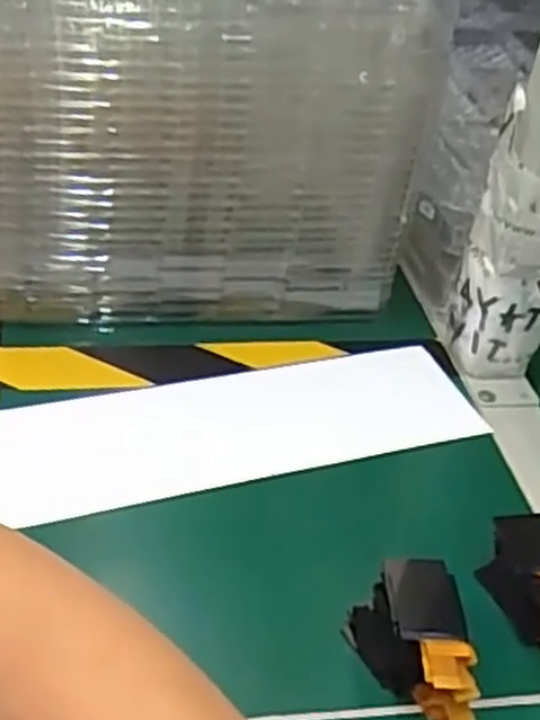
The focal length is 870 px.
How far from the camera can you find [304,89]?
480 millimetres

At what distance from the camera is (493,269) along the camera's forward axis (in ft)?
1.68

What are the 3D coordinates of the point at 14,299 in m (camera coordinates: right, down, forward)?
(-0.157, -0.038, 0.527)

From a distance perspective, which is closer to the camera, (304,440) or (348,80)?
(348,80)

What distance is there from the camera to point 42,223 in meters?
0.50

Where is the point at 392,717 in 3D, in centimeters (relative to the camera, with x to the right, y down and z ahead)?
(5.1, 14.9, 36.9)

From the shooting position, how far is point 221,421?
0.53 metres

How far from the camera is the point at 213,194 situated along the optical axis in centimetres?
50.9

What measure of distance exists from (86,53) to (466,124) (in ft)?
1.02

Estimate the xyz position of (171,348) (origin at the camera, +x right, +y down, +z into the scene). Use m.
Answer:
(-0.062, -0.007, 0.544)

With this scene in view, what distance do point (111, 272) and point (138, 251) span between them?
0.86 inches

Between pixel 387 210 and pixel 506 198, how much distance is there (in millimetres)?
73

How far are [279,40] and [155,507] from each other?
249 mm

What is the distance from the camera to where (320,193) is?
0.52m

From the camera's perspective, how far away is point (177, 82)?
0.47 meters

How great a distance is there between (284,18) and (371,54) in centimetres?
5.3

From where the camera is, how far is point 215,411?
1.720ft

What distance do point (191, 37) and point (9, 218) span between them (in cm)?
14.3

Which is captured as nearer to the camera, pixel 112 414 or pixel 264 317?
pixel 112 414

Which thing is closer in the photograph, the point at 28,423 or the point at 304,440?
the point at 28,423

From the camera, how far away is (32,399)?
48.5 centimetres

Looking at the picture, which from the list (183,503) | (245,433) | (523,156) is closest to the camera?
(183,503)

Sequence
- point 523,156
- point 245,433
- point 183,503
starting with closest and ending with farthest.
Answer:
point 183,503 → point 523,156 → point 245,433
